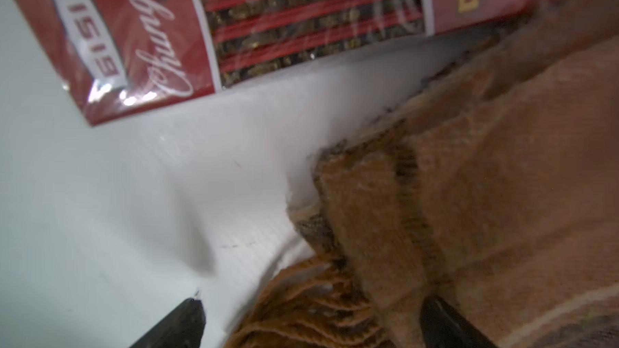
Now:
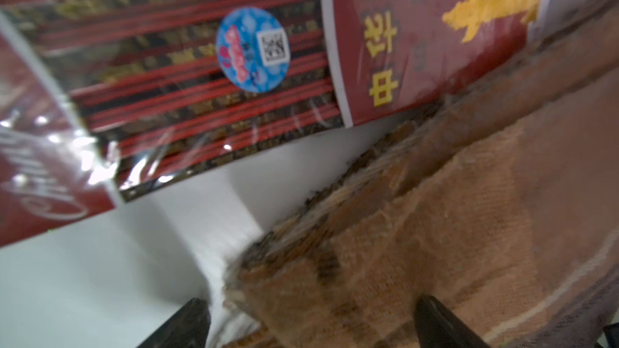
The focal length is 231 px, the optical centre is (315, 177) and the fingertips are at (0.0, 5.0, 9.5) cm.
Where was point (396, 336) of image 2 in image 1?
[464, 272]
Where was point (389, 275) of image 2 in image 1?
[462, 199]
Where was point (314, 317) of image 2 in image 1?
[387, 221]
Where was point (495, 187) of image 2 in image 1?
[591, 119]
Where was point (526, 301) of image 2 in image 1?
out of view
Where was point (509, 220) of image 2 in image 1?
[606, 162]
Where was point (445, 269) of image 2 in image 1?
[527, 204]
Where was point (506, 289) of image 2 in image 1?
[596, 249]
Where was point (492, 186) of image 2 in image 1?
[587, 118]
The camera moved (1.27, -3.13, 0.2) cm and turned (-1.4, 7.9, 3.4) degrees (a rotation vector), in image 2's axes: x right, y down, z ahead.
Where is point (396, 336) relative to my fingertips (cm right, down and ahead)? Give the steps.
Same point in image 1: (464, 272)
Lens distortion: small
Corrected for the turn = (464, 272) rotated by (1.4, -7.9, -3.4) degrees = (426, 251)
Shift in y = 251 − 336 = -85 px
Pixels from centre = 251 − 177 = 74 px
Depth = (focal length × move down − pixels from centre × move ahead) / shift = (231 × (-3.13) − 74 × 0.2) / (-85) = (-723.03 − 14.8) / (-85) = -737.83 / (-85) = 8.7 cm
Right of the camera ≈ 3.1 cm
Down from the camera ≈ 5.6 cm
From the fingertips = (right, down, depth) − fingertips = (3.1, 5.6, 8.7) − (0.0, 5.0, 9.5) = (3.1, 0.6, -0.8) cm
Would the fingertips close on that exact spot? maybe
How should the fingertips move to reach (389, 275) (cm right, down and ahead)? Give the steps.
Same point in image 1: (462, 199)
Lens distortion: small
Corrected for the turn = (462, 199) rotated by (1.4, -7.9, -3.4) degrees = (421, 185)
Shift in y = 185 − 275 = -90 px
Pixels from centre = 185 − 177 = 8 px
Depth = (focal length × move down − pixels from centre × move ahead) / shift = (231 × (-3.13) − 8 × 0.2) / (-90) = (-723.03 − 1.6) / (-90) = -724.63 / (-90) = 8.1 cm
Right of the camera ≈ 2.6 cm
Down from the camera ≈ 3.2 cm
From the fingertips = (right, down, depth) − fingertips = (2.6, 3.2, 8.1) − (0.0, 5.0, 9.5) = (2.6, -1.8, -1.4) cm
Would the fingertips close on that exact spot? no
